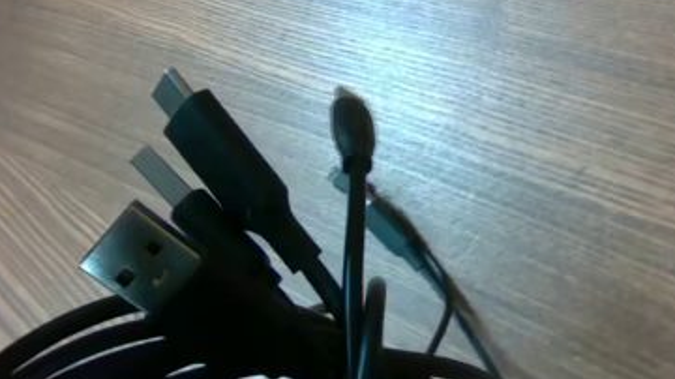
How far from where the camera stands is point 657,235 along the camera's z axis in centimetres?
22.7

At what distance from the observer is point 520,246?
0.254 meters

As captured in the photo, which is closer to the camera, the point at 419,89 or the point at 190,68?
the point at 419,89

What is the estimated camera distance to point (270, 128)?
33.8cm

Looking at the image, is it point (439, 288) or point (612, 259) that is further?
point (439, 288)

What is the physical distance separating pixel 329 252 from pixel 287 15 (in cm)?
13.7

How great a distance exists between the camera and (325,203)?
1.020 feet

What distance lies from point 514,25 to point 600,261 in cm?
11.1

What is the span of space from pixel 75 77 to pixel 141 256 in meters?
0.390

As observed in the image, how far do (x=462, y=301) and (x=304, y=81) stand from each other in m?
0.145

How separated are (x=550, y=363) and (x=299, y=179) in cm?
15.4

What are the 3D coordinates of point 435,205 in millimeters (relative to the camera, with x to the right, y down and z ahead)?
(46, 7, 278)

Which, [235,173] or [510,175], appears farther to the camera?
[510,175]

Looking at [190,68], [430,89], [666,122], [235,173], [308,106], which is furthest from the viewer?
[190,68]

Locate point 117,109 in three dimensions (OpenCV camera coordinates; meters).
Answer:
(-0.146, -0.053, 0.412)

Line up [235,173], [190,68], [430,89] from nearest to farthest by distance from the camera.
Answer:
[235,173], [430,89], [190,68]

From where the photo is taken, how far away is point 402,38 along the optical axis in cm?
30.2

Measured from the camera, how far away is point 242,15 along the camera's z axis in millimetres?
364

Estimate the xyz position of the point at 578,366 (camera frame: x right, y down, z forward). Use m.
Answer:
(0.095, 0.070, 0.235)

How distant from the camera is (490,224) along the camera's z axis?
0.263 m

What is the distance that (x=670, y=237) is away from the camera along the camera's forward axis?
22.4 cm

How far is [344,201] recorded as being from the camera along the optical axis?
0.305 meters

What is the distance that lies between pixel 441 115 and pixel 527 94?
4.1 cm
